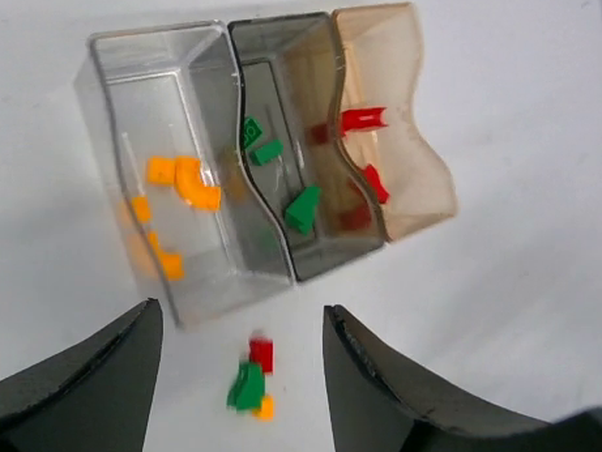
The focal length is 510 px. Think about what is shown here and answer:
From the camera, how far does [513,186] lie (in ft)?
1.838

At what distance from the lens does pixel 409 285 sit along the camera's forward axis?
463 millimetres

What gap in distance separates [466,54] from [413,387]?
0.501 metres

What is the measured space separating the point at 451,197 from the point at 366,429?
332 millimetres

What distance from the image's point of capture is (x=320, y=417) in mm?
399

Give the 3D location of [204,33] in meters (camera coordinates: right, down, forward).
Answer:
(-0.056, -0.110, 0.294)

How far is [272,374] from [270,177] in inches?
5.77

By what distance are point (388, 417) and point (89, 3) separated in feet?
1.056

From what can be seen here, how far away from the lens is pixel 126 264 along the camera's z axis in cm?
31.7

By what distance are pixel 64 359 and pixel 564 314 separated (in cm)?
62.8

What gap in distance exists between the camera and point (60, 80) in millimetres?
299

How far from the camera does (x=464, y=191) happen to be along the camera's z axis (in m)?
0.512

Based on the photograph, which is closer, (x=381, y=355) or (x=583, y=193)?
(x=381, y=355)

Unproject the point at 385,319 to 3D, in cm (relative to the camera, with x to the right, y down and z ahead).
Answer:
(7.3, 8.1, 44.4)

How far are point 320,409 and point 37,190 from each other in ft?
0.861

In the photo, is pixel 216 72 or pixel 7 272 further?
pixel 216 72

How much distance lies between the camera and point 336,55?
0.345 m

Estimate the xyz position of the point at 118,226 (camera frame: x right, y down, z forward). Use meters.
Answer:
(-0.115, 0.000, 0.314)

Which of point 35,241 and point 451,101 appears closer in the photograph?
point 35,241

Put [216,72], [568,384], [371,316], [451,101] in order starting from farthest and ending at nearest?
[568,384] → [451,101] → [371,316] → [216,72]

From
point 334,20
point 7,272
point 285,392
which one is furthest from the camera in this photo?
point 285,392

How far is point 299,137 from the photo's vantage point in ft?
1.296

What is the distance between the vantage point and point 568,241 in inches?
24.39
